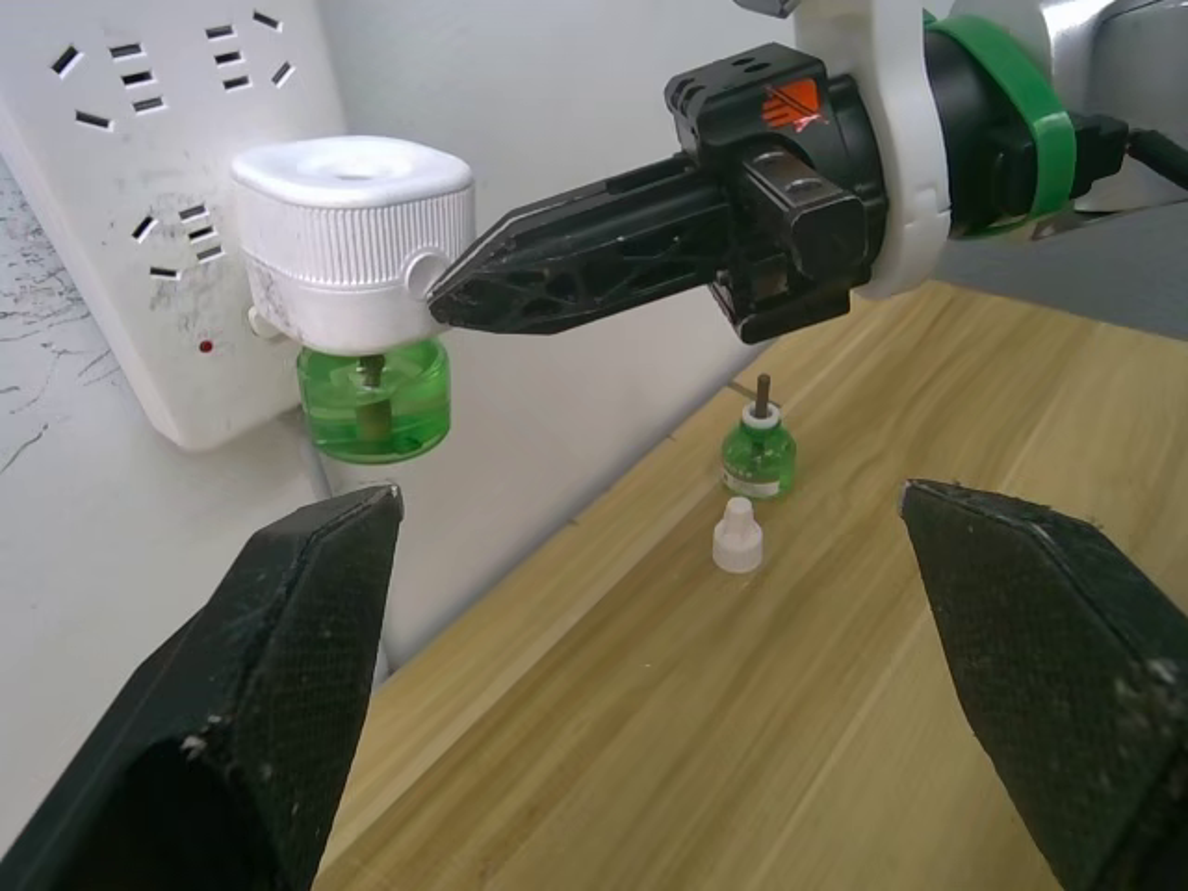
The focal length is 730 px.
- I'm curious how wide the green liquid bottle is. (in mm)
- 38 mm
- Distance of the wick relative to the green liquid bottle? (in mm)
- 290 mm
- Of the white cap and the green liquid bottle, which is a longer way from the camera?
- the white cap
